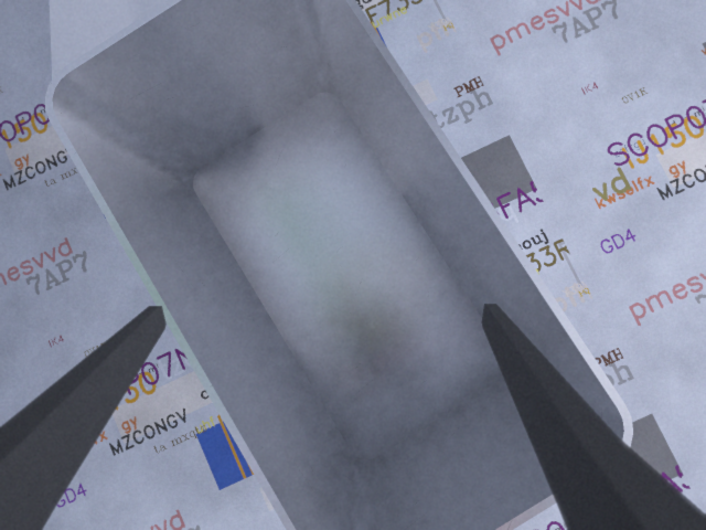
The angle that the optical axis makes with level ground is 85°.
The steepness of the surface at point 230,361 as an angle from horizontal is 90°.
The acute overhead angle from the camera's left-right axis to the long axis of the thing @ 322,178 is 58°.
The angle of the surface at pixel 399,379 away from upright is 90°.
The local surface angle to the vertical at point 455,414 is 1°.
